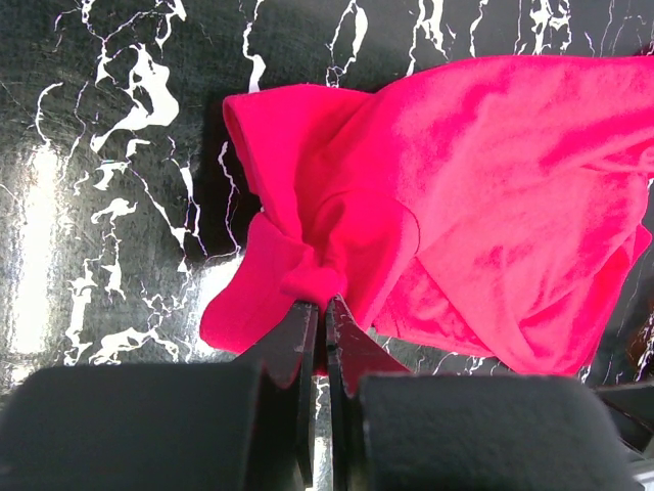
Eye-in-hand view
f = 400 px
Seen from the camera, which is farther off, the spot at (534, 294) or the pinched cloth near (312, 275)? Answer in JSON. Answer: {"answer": "spot at (534, 294)"}
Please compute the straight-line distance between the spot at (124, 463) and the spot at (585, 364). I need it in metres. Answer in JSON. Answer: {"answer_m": 0.516}
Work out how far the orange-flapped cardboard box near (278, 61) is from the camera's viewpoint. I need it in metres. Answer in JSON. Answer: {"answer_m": null}
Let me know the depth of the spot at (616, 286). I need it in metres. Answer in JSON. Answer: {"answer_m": 0.395}
